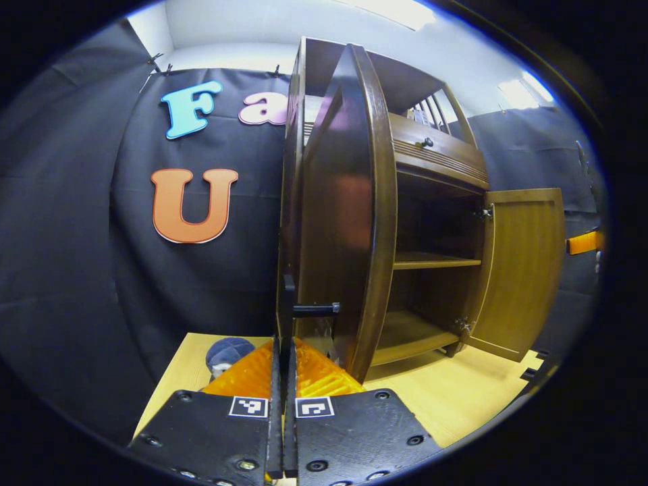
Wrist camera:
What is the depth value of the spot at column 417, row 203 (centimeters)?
78.0 cm

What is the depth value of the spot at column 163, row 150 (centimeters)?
53.4 cm

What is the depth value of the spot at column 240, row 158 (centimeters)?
66.7 cm

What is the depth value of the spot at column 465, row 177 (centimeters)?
44.3 cm

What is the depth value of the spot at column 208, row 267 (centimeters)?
62.5 cm

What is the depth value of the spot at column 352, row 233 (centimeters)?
17.1 cm

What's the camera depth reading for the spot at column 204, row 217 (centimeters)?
62.1 cm

